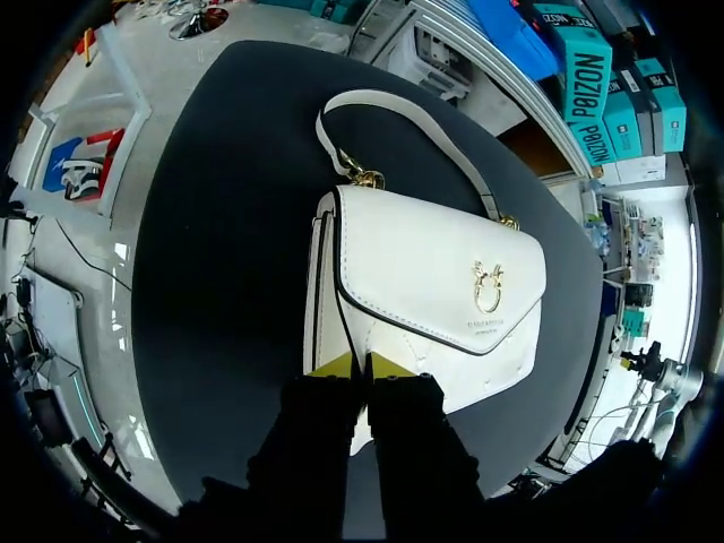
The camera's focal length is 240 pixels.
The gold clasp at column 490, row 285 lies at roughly 138 millimetres from the camera.
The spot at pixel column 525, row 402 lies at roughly 282 millimetres from the camera.
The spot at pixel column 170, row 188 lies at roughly 110 millimetres from the camera.
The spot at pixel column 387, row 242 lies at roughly 109 millimetres from the camera.
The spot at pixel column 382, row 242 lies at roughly 108 millimetres from the camera.
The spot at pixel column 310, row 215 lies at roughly 149 millimetres from the camera.
